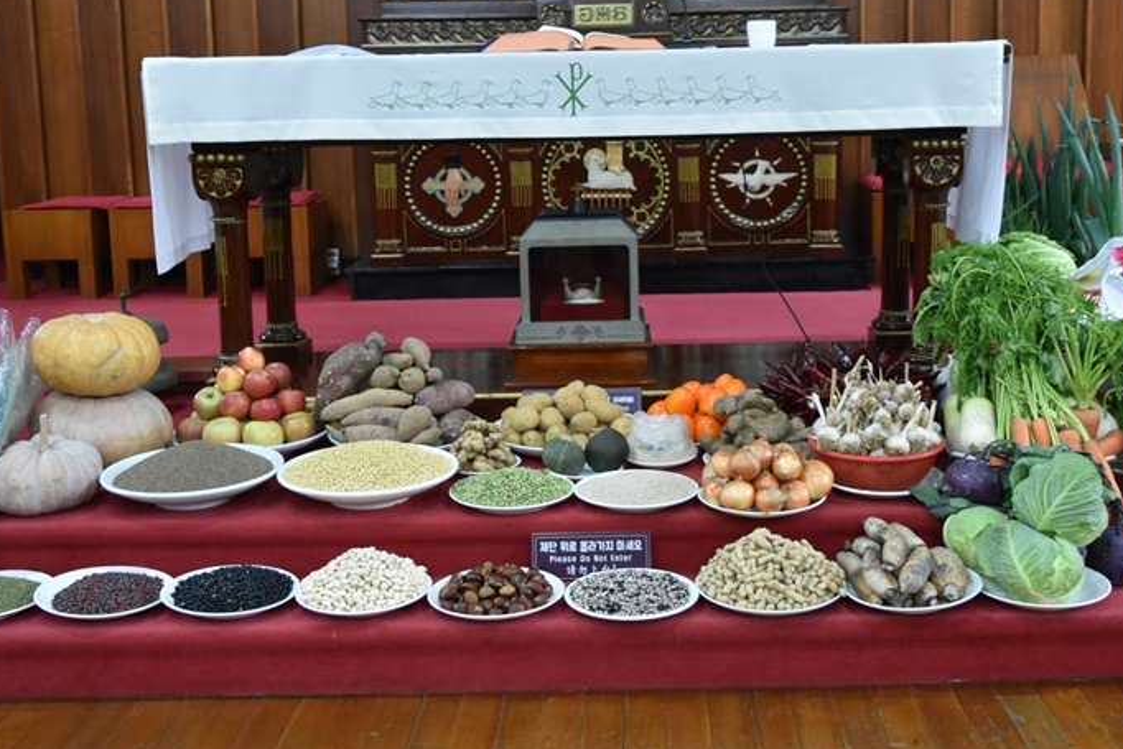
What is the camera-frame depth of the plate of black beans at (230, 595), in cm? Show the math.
Opposite edges: (164, 592), (295, 592)
Real size parallel to the image plane ≈ 25.4 cm
Size in pixels = 295 − 164 = 131 px
Focal length ≈ 1260 px
Depth = focal length × real size / size in pixels = 1260 × 25.4 / 131 = 244.3 cm
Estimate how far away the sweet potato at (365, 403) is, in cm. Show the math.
Opposite edges: (318, 414), (413, 395)
Real size parallel to the image plane ≈ 23.8 cm
Size in pixels = √((413 − 318)² + (414 − 395)²) = 97 px
Depth = focal length × real size / size in pixels = 1260 × 23.8 / 97 = 309.2 cm
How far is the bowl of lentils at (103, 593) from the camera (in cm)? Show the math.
Opposite edges: (35, 599), (165, 588)
Real size parallel to the image plane ≈ 25.5 cm
Size in pixels = √((165 − 35)² + (599 − 588)²) = 130 px
Depth = focal length × real size / size in pixels = 1260 × 25.5 / 130 = 247.2 cm
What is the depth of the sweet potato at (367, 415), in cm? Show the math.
Opposite edges: (345, 416), (401, 417)
Real size parallel to the image plane ≈ 13.6 cm
Size in pixels = √((401 − 345)² + (417 − 416)²) = 56 px
Depth = focal length × real size / size in pixels = 1260 × 13.6 / 56 = 306.0 cm
